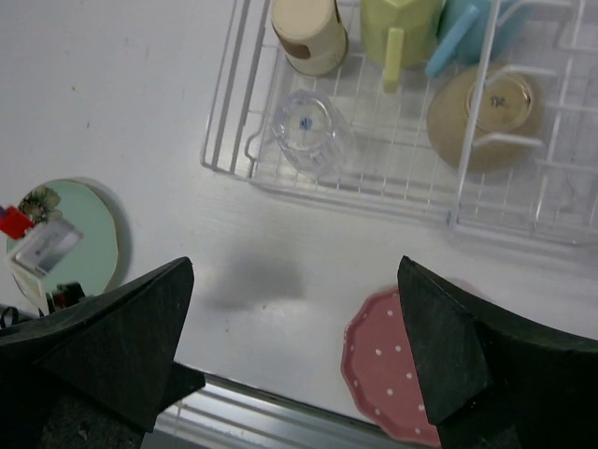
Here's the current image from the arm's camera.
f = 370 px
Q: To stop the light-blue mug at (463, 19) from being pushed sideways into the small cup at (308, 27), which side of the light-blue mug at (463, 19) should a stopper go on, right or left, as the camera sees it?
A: left
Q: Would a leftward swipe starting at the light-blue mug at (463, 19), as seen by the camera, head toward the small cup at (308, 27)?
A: yes
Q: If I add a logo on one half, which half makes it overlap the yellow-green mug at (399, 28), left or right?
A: right
